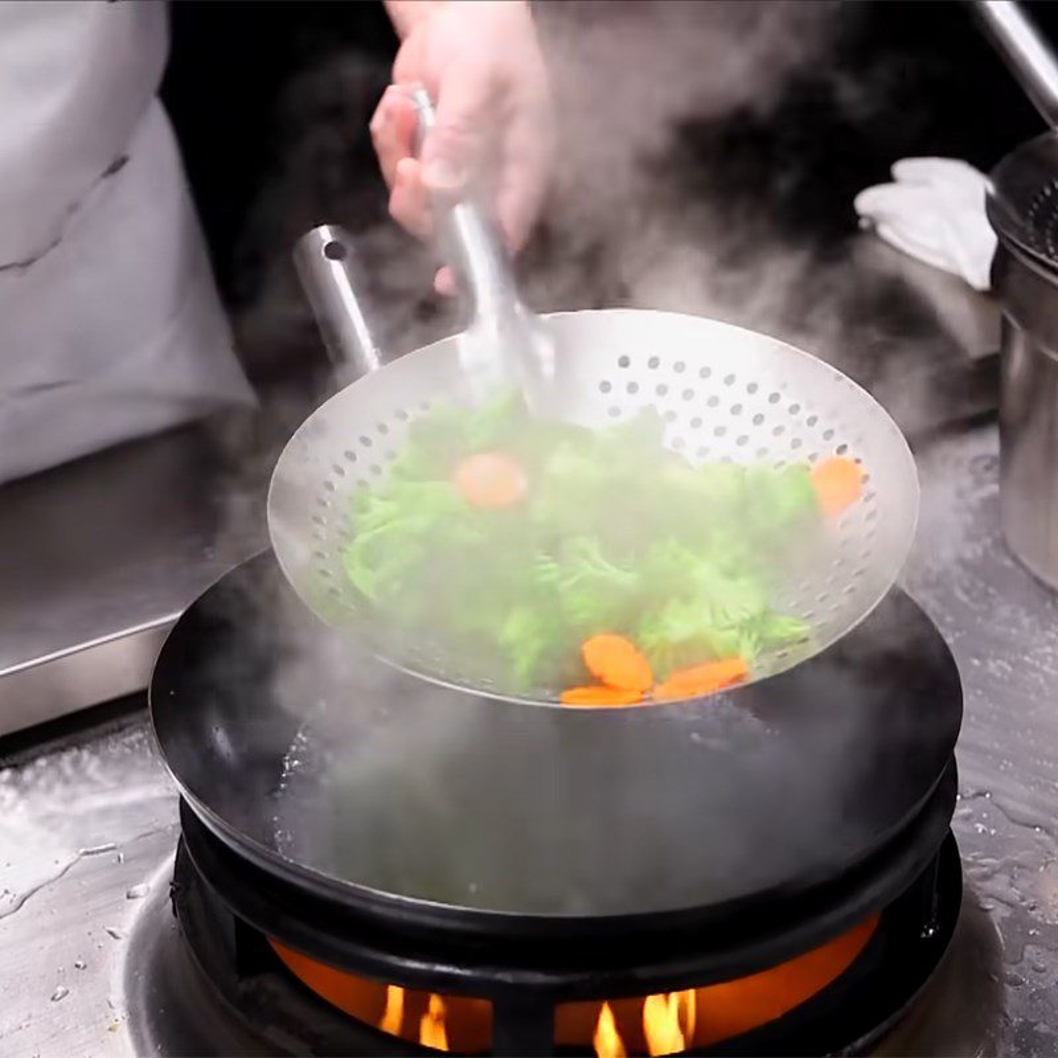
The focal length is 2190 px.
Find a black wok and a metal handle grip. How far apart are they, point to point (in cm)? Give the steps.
Black wok: at (540, 771), depth ≈ 111.0 cm
Metal handle grip: at (470, 238), depth ≈ 117.6 cm
Offset in the image plane ≈ 28.1 cm
Depth offset = 117.6 - 111.0 = 6.6 cm
Total distance = √(offset in the image plane² + depth offset²) = √(28.1² + 6.6²) = 28.9 cm
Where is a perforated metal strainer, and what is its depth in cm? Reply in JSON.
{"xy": [597, 392], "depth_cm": 120.3}
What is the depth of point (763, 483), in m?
1.12
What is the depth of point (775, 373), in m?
1.16
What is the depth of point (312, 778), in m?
1.12
